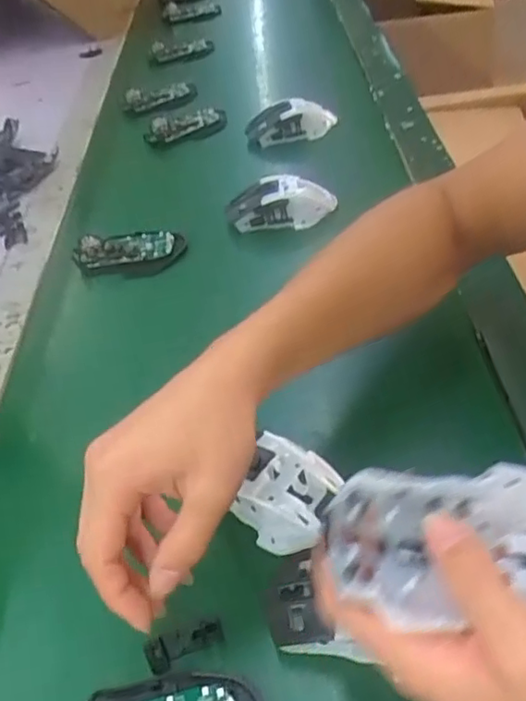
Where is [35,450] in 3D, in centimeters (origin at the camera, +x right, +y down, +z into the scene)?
(-21.0, 9.3, 55.7)

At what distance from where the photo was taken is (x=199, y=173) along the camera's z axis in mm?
854

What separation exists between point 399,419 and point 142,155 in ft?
1.744

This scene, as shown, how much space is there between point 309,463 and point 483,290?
21.9cm

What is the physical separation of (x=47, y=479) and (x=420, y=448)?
0.341m

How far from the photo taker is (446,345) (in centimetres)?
48.2

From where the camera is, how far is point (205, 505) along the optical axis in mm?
287

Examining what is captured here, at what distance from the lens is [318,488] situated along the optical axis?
378 mm

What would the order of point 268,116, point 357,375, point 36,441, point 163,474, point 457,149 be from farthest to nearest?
1. point 457,149
2. point 268,116
3. point 36,441
4. point 357,375
5. point 163,474

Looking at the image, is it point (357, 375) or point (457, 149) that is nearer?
point (357, 375)

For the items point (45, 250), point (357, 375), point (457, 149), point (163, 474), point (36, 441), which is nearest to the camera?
point (163, 474)

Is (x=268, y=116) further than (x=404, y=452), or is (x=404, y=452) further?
(x=268, y=116)

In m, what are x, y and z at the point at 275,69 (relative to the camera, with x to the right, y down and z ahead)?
(0.036, -0.744, 1.639)

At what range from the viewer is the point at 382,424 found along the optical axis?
47.7 centimetres

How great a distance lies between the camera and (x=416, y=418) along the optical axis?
484 mm

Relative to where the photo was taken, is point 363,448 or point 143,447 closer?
point 143,447

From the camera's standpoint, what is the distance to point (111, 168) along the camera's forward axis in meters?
0.784

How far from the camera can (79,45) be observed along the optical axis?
113.7 cm

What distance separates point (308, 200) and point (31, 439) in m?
0.358

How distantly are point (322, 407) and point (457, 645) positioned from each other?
0.250m

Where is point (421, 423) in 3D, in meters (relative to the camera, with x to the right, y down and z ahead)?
(0.130, 0.060, 0.486)

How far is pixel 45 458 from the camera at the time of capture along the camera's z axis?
1.852 feet

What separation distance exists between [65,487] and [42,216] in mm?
350
